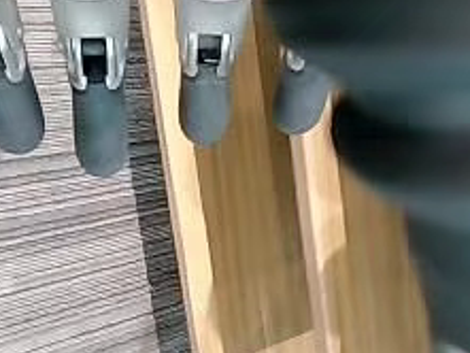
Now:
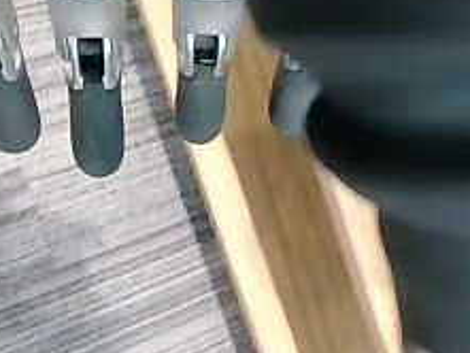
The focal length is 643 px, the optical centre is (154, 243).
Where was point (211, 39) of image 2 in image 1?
on the gripper
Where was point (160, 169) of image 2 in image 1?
hidden
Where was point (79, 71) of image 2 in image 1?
on the gripper
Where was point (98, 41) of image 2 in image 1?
on the gripper
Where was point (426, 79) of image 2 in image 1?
on the gripper
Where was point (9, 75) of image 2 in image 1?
on the gripper
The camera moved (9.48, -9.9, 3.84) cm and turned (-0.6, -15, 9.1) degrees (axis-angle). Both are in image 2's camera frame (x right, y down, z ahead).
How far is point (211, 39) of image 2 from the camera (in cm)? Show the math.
In image 1: it moves with the camera, so can't triangulate
Depth by eye ≈ 15.0 cm
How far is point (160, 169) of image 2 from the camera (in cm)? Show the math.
In image 1: hidden, so can't triangulate
Depth by eye ≈ 62.3 cm
